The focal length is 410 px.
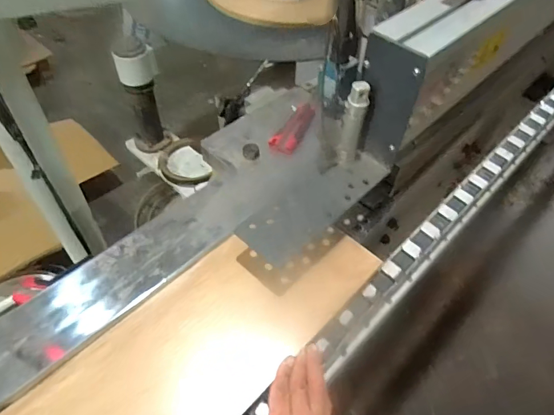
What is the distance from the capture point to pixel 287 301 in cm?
51.3

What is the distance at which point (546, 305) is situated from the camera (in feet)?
5.556

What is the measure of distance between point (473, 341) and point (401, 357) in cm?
28.9

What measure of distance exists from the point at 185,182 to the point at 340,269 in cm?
63.5

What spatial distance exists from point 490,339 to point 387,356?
475 millimetres

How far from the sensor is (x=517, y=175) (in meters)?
1.819

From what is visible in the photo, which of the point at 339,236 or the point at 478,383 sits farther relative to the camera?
the point at 478,383

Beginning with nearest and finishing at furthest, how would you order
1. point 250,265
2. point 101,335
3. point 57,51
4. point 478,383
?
point 101,335, point 250,265, point 478,383, point 57,51

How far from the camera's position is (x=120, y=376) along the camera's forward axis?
45.5 centimetres

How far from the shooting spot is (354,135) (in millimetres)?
539

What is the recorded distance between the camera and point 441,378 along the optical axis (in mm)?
1404

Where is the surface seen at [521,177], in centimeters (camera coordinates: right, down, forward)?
(110.6, -13.8, 181.0)

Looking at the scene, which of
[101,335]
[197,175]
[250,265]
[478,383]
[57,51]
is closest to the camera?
[101,335]

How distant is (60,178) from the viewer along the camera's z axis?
22.84 inches

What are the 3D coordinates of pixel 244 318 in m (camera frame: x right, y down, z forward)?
(-0.039, 0.136, 0.504)

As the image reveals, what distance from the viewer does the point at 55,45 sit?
83.13 inches

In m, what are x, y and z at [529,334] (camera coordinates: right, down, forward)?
(0.986, 0.497, 1.561)

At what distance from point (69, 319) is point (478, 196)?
60.7 centimetres

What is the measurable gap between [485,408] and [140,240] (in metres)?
1.325

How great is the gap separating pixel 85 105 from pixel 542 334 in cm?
240.8

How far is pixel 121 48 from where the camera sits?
91.2cm

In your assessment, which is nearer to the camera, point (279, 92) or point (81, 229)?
point (81, 229)

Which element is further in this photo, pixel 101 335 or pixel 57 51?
pixel 57 51
